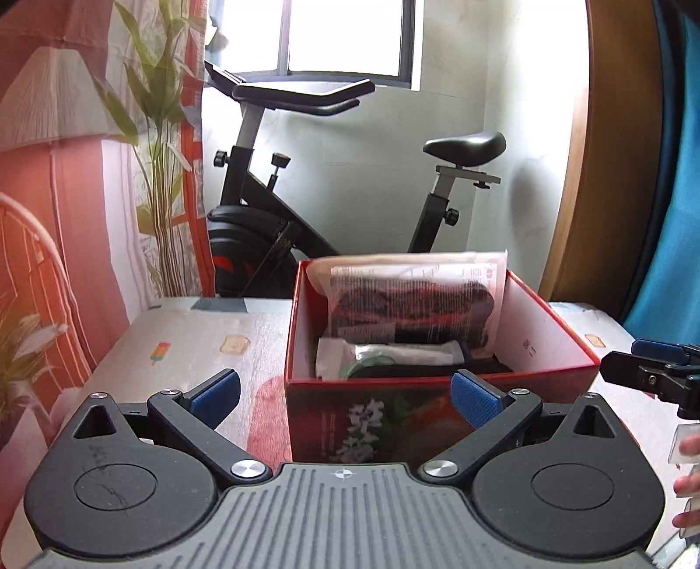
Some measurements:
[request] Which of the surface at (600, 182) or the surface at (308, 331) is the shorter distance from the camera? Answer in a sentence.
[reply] It looks like the surface at (308, 331) is nearer.
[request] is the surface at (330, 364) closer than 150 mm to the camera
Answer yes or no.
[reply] No
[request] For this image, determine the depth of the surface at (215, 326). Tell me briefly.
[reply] About 485 mm from the camera.
